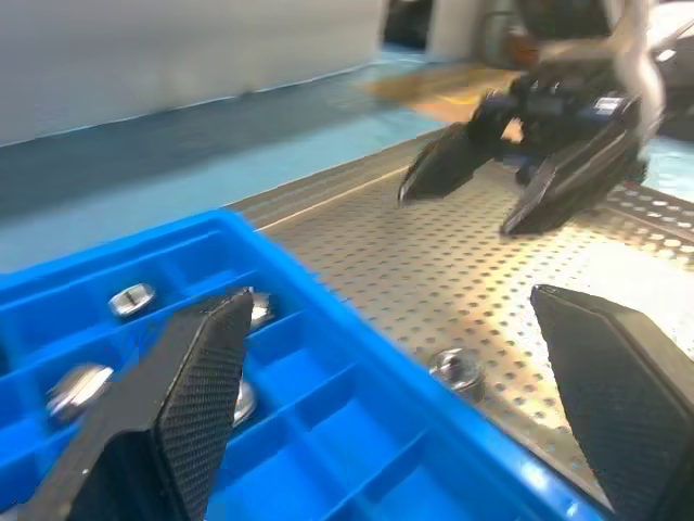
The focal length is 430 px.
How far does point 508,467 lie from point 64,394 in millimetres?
234

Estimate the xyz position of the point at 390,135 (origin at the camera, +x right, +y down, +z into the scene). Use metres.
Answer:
(0.068, -0.197, 0.657)

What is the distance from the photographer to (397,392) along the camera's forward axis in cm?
23.5

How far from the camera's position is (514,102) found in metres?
0.213

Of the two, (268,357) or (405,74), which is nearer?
(268,357)

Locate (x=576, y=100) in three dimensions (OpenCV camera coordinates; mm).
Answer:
(103, -73, 189)

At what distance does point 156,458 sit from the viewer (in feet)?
0.199

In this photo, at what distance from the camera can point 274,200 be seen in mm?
443

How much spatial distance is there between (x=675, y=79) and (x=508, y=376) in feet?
0.672

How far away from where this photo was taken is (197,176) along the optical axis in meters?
0.522

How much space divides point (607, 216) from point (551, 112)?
368mm

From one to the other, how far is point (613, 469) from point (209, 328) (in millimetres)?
77

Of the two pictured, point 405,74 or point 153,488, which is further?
point 405,74

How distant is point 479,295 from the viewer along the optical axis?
0.374 metres

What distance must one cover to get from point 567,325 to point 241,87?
0.774 metres

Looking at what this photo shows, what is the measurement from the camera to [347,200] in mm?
493

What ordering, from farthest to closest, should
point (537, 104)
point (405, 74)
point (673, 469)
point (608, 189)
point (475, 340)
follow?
point (405, 74) > point (475, 340) > point (537, 104) > point (608, 189) > point (673, 469)

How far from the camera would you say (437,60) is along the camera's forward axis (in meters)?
1.043

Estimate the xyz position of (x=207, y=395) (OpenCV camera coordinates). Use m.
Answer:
(-0.025, 0.024, 0.076)

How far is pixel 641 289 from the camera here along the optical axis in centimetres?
39.3

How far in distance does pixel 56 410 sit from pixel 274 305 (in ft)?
0.465

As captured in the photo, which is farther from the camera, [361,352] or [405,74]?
[405,74]

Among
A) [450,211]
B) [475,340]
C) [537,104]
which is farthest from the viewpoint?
[450,211]
